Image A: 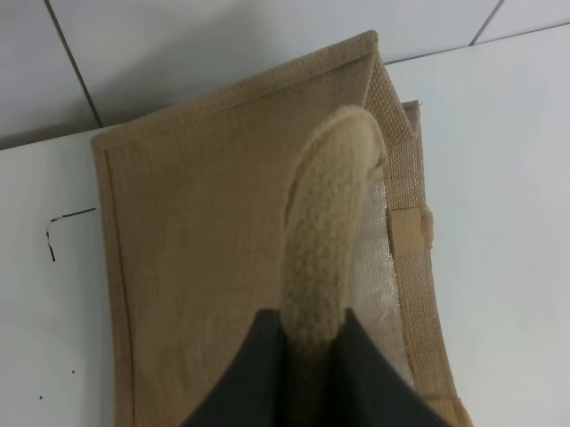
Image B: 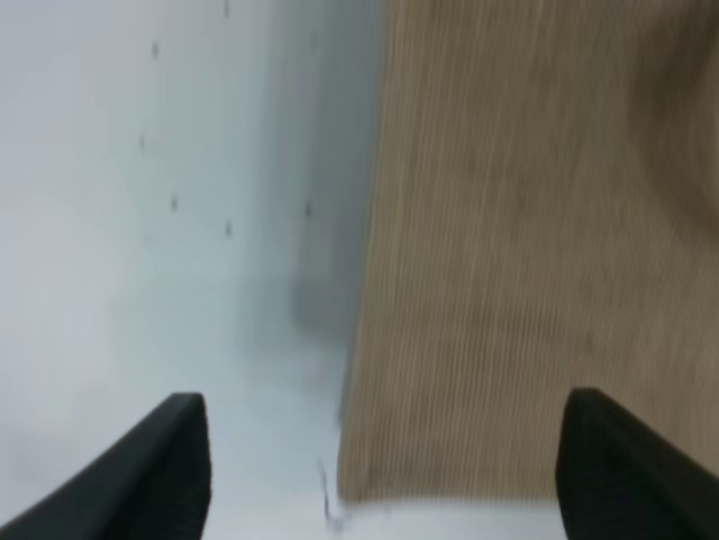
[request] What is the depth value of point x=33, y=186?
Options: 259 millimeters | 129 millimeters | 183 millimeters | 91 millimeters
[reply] 259 millimeters
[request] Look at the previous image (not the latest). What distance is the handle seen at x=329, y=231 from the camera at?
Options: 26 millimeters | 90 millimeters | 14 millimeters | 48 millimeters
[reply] 90 millimeters
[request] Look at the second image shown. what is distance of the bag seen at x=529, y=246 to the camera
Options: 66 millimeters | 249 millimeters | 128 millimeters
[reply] 249 millimeters
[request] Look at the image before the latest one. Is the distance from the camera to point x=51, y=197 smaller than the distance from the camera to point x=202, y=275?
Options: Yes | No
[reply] No
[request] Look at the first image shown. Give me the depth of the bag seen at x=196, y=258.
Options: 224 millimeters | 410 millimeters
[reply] 410 millimeters
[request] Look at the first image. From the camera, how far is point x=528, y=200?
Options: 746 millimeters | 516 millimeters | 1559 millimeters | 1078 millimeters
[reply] 516 millimeters
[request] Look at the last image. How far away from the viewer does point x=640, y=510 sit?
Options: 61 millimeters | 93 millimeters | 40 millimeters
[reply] 93 millimeters
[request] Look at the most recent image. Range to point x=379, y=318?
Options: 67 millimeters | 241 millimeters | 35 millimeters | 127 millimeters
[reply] 241 millimeters
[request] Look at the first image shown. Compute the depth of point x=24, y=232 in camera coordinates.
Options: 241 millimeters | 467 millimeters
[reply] 467 millimeters
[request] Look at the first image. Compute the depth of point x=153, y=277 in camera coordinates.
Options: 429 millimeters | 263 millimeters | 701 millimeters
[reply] 429 millimeters
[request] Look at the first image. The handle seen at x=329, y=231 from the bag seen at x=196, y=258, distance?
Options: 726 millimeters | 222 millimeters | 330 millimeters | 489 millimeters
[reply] 330 millimeters
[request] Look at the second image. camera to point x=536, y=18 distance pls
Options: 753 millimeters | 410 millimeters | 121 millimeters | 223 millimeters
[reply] 223 millimeters
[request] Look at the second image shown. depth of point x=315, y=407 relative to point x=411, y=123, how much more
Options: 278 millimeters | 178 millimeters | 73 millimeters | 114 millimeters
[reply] 73 millimeters
